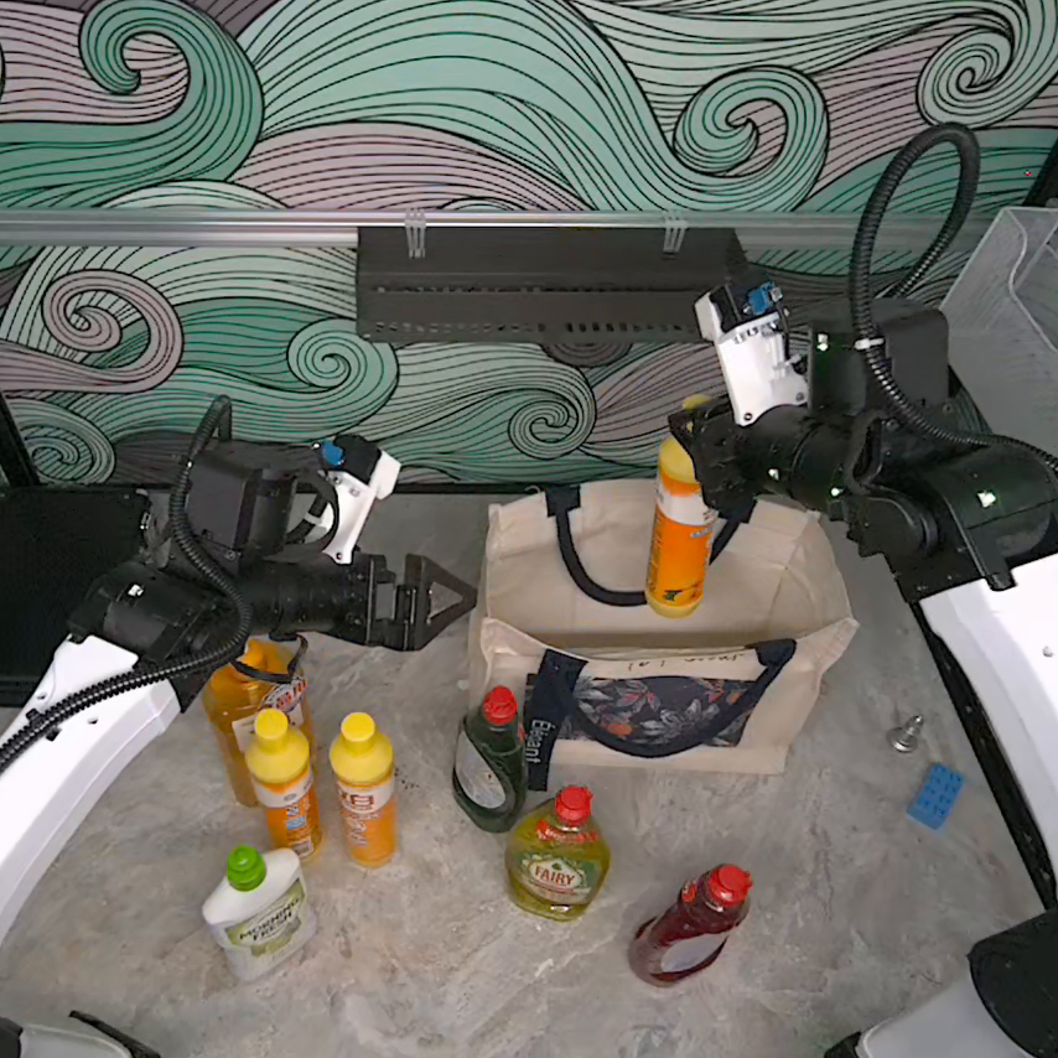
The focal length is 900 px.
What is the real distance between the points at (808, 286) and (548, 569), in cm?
45.6
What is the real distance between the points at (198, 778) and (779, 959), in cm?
60.1
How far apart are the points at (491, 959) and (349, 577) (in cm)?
43.1
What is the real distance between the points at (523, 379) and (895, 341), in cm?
69.3
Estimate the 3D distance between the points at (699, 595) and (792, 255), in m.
0.456
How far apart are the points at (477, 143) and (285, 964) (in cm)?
82.3
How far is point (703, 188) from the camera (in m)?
0.955
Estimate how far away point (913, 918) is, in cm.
87.6
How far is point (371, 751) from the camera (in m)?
0.746
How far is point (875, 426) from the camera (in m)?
0.489
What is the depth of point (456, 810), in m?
0.936
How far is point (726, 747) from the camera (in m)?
0.953
